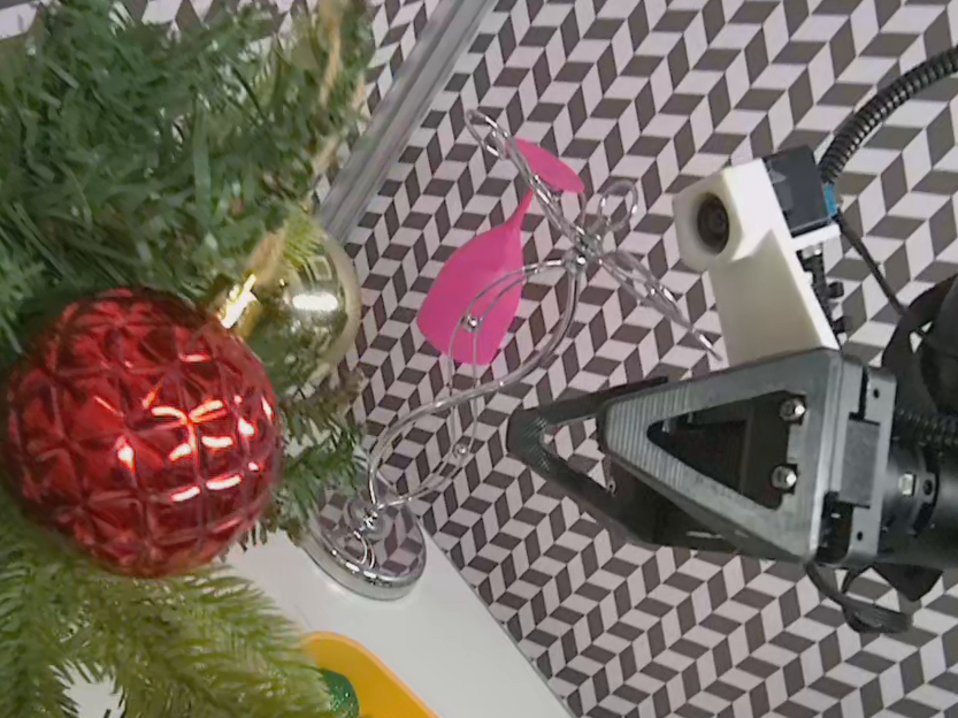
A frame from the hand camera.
[INFO] the red patterned ornament grip opening: 5.2 centimeters.
